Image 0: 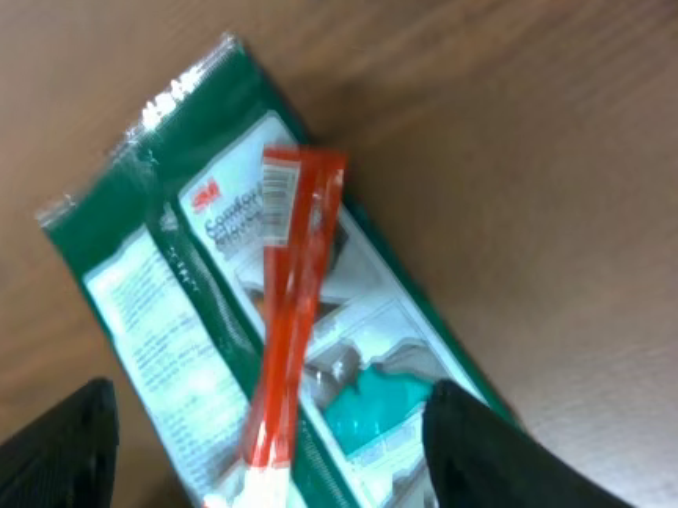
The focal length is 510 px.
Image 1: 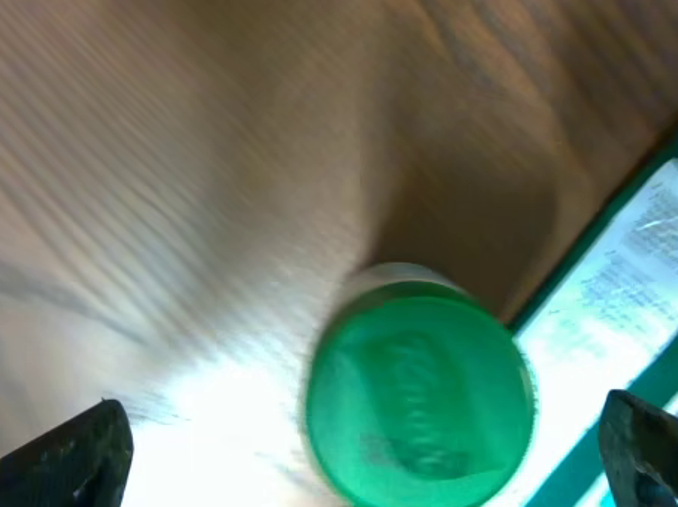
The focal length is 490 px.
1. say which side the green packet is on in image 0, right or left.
left
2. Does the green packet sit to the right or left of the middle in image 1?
right
